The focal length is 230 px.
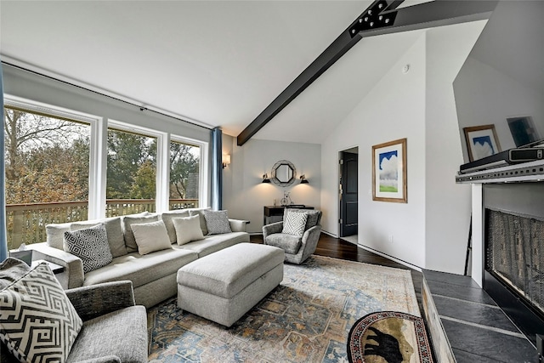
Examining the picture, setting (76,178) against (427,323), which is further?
(76,178)

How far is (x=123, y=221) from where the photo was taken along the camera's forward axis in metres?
2.73

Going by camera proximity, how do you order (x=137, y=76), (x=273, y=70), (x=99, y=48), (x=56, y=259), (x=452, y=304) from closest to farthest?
(x=452, y=304) < (x=56, y=259) < (x=99, y=48) < (x=137, y=76) < (x=273, y=70)

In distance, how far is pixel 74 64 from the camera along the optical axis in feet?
7.80

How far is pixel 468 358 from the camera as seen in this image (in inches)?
44.6

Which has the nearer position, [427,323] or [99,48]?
[427,323]

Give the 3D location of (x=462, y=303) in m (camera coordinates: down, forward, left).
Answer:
(0.87, 1.63, -1.36)

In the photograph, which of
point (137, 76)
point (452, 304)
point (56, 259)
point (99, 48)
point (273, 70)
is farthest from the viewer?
point (273, 70)

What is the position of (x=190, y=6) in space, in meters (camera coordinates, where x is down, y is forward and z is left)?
(-1.66, 2.17, 0.77)

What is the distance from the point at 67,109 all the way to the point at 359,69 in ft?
13.4

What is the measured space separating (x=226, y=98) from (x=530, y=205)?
3.65 meters

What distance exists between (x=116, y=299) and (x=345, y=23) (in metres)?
3.62

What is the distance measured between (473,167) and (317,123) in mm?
3654

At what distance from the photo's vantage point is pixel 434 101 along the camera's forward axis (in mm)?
3102

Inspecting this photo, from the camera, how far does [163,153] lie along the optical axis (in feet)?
12.8

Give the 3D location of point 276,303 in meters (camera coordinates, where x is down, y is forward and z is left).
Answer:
(1.24, 2.30, -0.05)

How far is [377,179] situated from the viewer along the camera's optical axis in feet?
13.2

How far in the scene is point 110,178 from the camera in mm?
3168

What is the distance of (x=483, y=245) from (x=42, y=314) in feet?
9.57

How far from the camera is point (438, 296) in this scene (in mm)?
1735

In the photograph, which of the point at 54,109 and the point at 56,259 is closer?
the point at 56,259

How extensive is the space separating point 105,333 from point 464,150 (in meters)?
2.93

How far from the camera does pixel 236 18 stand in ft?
7.95
